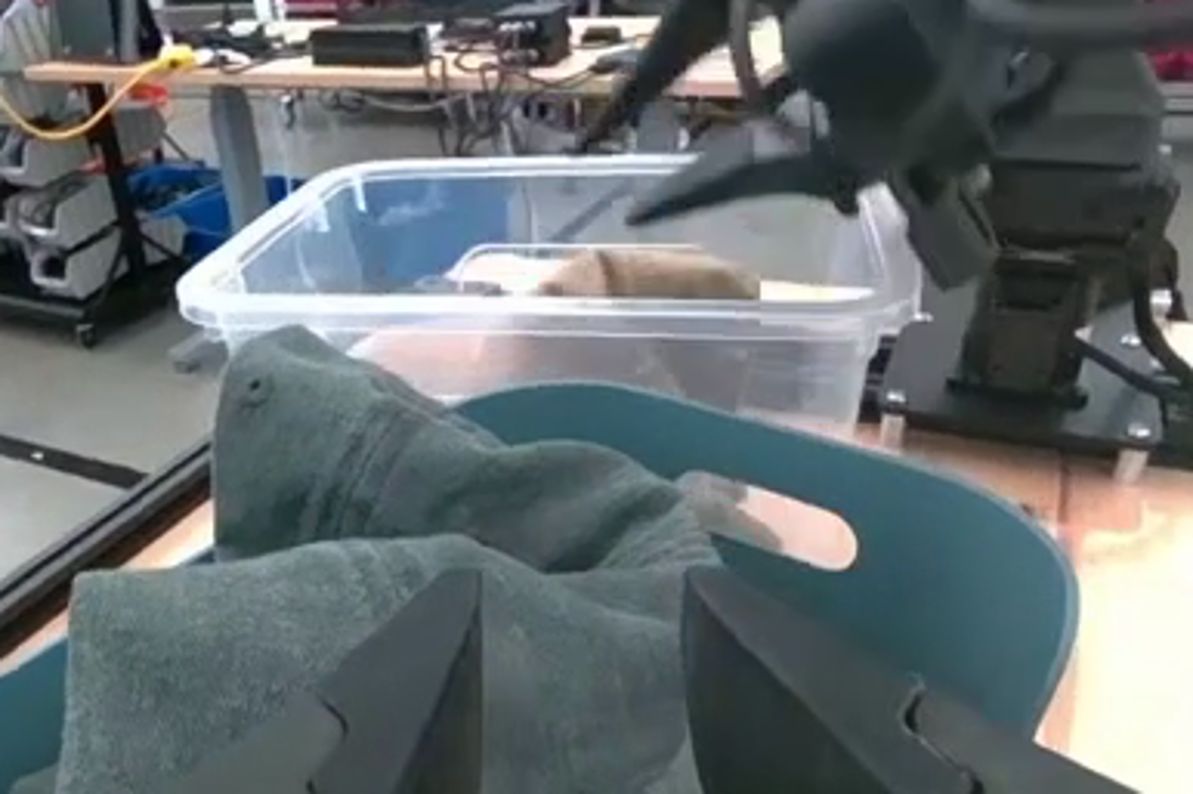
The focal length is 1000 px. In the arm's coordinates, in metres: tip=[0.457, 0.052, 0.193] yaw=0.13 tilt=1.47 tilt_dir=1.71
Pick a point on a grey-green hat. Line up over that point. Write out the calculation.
Grey-green hat: at (424, 548)
Spot straight below the gripper: below the image
Offset right in the image ≈ -0.024 m
Offset up in the image ≈ 0.064 m
Image right, in the arm's axes = (cos(yaw), sin(yaw)) = (cos(0.13), sin(0.13)) = (0.992, 0.130)
Image up, in the arm's axes = (-sin(yaw), cos(yaw)) = (-0.130, 0.992)
Move = offset right * image right + offset up * image up = -0.024 * (0.992, 0.130) + 0.064 * (-0.130, 0.992) = (-0.032, 0.060) m
Target = tip + move = (0.457, 0.052) + (-0.032, 0.060) = (0.425, 0.112) m
Length of the move = sqrt((-0.032)^2 + 0.060^2) = 0.068 m
Lined up before the move (within 0.02 m)? 0.068 >= 0.02, so no
